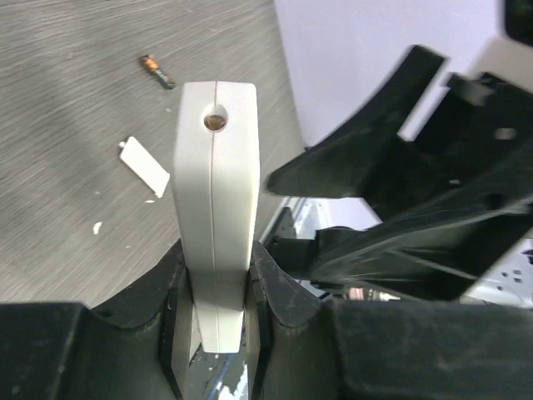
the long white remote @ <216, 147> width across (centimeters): 2.0
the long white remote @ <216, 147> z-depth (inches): 3.2
